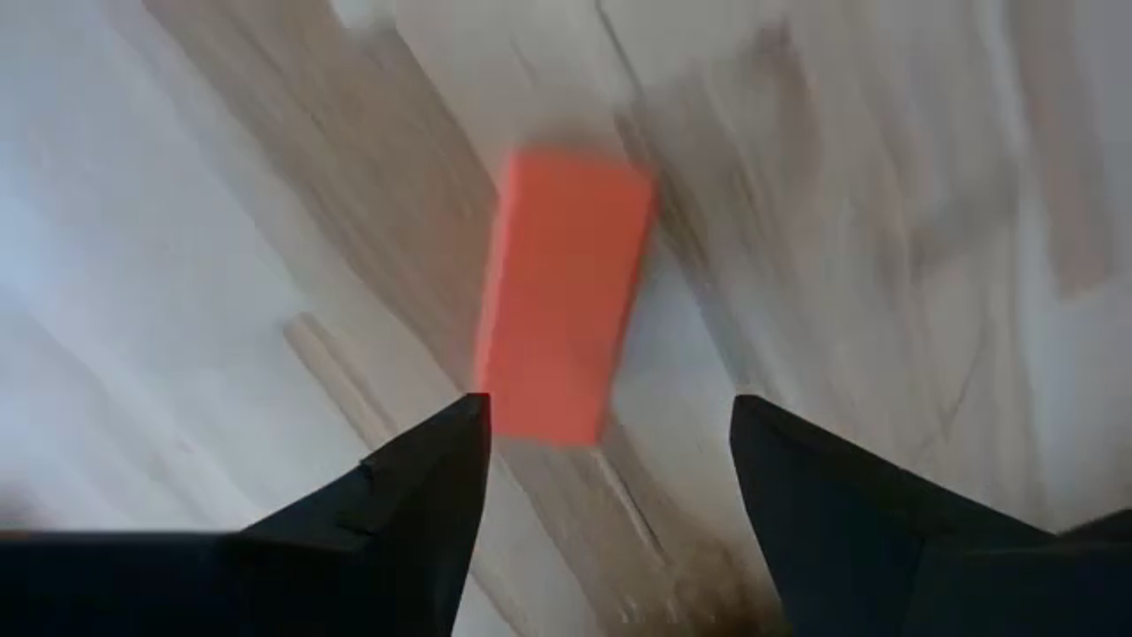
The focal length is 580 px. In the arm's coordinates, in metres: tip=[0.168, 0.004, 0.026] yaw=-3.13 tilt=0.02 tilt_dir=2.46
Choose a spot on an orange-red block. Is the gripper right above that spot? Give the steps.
Orange-red block: pixel (558, 291)
Going straight down, the gripper lands at: (613, 372)
Error right in the image ≈ -0.013 m
Error up in the image ≈ 0.019 m
Image right, in the arm's axes = (cos(yaw), sin(yaw)) = (cos(-3.13), sin(-3.13)) = (-1.000, -0.012)
Image up, in the arm's axes = (-sin(yaw), cos(yaw)) = (0.012, -1.000)
Move = error right × image right + error up × image up = -0.013 × (-1.000, -0.012) + 0.019 × (0.012, -1.000) = (0.013, -0.019) m
New position = tip + move = (0.168, 0.004) + (0.013, -0.019) = (0.181, -0.015) m
Length of the move = √(0.013² + (-0.019)²) = 0.023 m
Lined up (within 0.02 m)? 0.023 ≥ 0.02, so no
